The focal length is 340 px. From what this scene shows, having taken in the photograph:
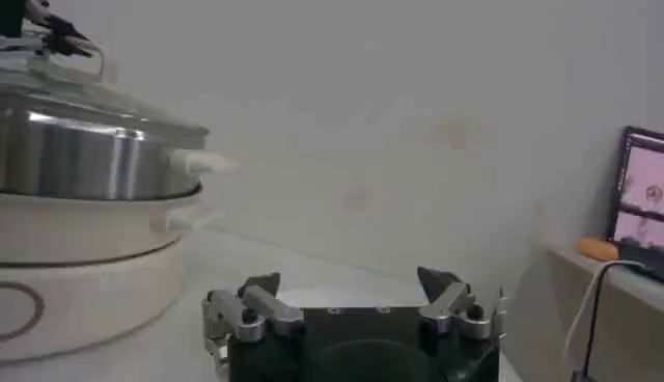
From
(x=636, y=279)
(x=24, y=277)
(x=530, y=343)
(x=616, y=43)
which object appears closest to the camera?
(x=24, y=277)

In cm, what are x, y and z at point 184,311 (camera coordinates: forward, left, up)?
(41.7, 18.7, -14.4)

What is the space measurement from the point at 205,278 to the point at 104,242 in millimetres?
235

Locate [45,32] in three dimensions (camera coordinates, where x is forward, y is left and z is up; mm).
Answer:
(304, 263, 148)

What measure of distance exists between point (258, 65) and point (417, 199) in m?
0.417

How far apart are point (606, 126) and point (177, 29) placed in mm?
869

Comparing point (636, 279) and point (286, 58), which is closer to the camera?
point (636, 279)

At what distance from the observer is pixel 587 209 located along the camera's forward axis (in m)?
0.673

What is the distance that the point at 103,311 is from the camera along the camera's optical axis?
1.015 feet

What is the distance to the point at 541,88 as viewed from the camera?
0.645 m

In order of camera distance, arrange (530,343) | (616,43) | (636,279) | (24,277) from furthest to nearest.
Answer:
(530,343) → (616,43) → (636,279) → (24,277)

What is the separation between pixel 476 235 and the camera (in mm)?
690

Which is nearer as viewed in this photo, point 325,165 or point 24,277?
point 24,277

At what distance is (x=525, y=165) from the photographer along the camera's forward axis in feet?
2.185

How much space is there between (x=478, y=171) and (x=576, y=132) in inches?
7.88

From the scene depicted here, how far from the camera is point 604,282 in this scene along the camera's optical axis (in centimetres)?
51.0

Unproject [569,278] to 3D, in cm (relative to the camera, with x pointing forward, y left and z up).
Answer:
(64.0, -44.9, -15.8)

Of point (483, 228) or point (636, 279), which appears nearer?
point (636, 279)

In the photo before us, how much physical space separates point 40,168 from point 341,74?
524 mm

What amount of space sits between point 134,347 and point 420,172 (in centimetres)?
54.6

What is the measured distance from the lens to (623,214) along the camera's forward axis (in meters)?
0.631

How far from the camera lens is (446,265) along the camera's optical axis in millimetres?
703

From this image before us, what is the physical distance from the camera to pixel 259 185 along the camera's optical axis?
707mm
